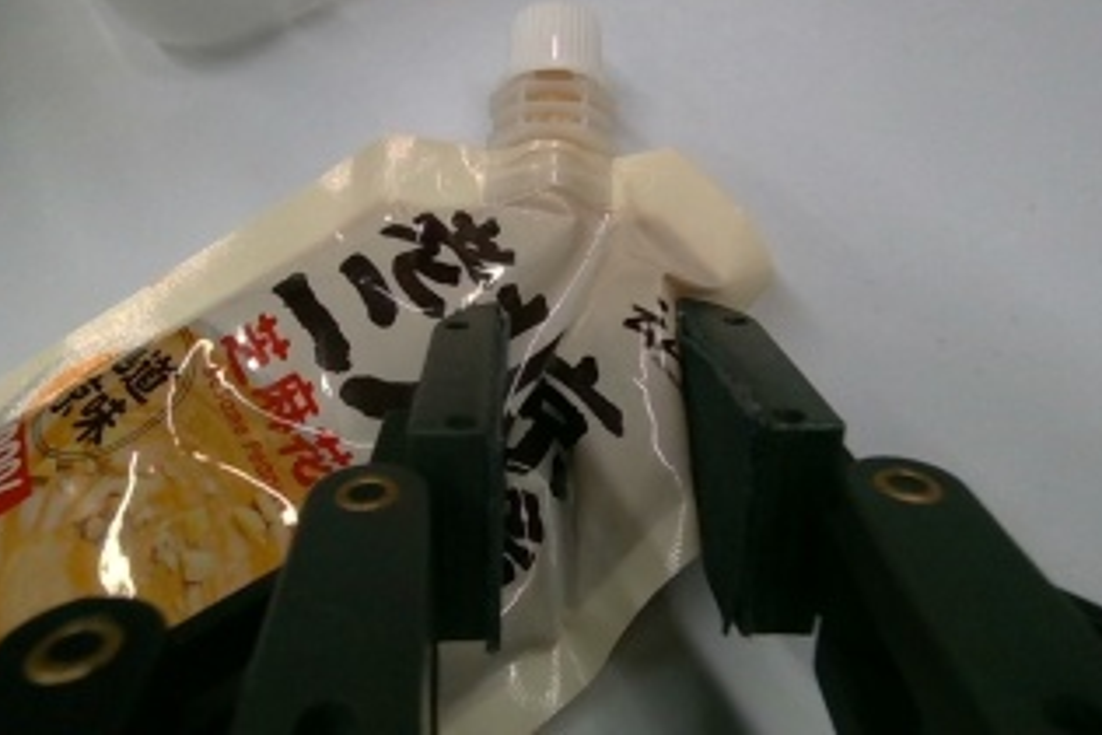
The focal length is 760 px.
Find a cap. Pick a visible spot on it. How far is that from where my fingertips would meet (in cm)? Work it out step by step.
Where the fingertips would meet: pixel (584, 359), depth: about 11.2 cm
Cap: pixel (557, 40), depth: about 13.1 cm
Forward = object depth - fingertip depth = 13.1 - 11.2 = 1.9 cm
Right of the fingertips: about -0.3 cm
Down from the fingertips: about -5.4 cm
Distance = sqrt(forward^2 + right^2 + down^2) = sqrt(1.9^2 + (-0.3)^2 + (-5.4)^2) = 5.7 cm
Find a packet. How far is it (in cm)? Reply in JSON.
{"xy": [113, 477], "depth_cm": 10.2}
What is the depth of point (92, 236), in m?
0.146
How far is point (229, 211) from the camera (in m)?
0.145
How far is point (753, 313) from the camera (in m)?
0.119
